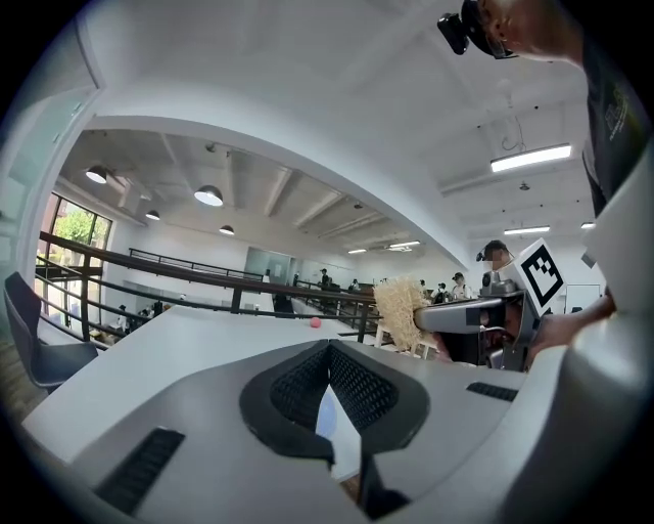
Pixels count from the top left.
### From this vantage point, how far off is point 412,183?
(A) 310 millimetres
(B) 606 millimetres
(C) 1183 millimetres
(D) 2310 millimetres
(D) 2310 millimetres

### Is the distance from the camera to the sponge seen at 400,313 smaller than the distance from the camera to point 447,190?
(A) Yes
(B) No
(A) Yes

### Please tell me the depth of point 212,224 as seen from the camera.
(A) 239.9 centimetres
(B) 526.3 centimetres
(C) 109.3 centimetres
(B) 526.3 centimetres

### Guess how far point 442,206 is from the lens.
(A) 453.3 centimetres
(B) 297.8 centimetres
(B) 297.8 centimetres

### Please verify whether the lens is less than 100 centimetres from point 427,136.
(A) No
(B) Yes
(A) No

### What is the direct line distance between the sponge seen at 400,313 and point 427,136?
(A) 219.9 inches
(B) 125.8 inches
(B) 125.8 inches

